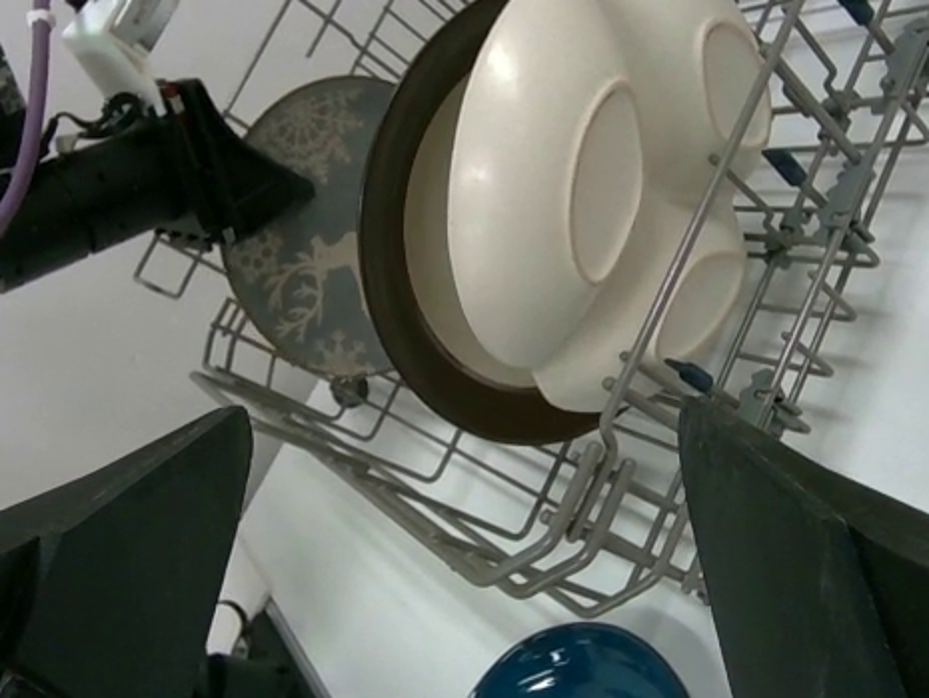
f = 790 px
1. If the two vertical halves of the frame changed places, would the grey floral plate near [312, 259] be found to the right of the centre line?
Yes.
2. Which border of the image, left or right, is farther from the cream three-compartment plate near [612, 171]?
Left.
